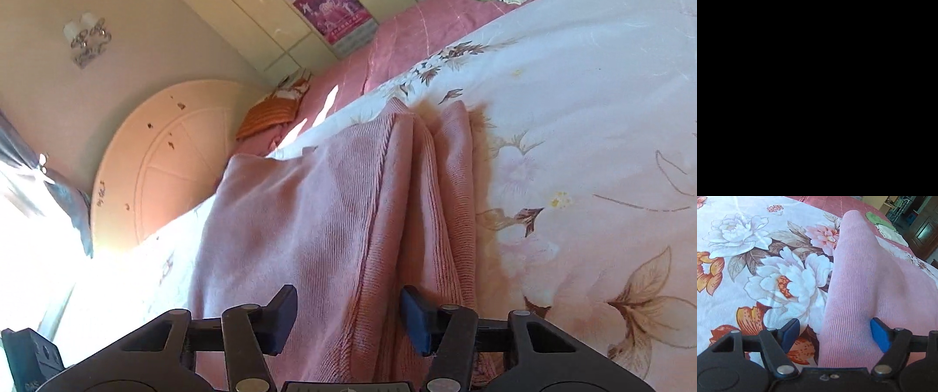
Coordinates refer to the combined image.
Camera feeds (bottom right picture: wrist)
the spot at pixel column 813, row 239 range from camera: 10.2 inches
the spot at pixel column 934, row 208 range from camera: 90.3 inches
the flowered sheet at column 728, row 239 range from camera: 7.4 inches
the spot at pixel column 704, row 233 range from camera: 7.0 inches
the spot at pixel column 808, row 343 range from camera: 5.9 inches
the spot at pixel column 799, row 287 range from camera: 7.4 inches
